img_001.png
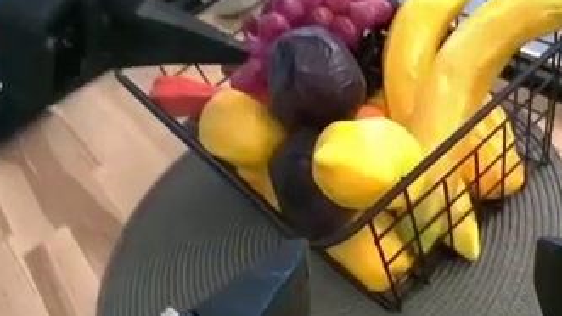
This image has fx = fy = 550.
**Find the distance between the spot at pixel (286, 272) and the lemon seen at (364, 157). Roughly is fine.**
roughly 19cm

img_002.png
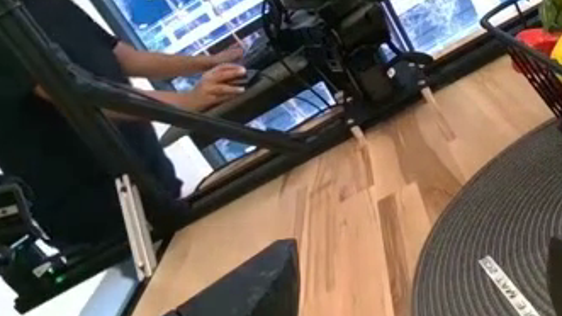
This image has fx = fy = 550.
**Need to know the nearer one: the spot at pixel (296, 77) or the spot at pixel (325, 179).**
the spot at pixel (325, 179)

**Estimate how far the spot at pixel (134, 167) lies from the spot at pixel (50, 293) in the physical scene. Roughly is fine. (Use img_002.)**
roughly 25cm

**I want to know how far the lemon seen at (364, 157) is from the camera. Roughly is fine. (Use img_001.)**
roughly 27cm

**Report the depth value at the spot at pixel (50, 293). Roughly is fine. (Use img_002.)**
roughly 89cm

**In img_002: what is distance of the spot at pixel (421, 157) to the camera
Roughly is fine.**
roughly 58cm

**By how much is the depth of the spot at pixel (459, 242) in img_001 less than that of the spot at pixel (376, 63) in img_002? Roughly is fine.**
39cm

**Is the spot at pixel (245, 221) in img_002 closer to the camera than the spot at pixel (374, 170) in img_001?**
no

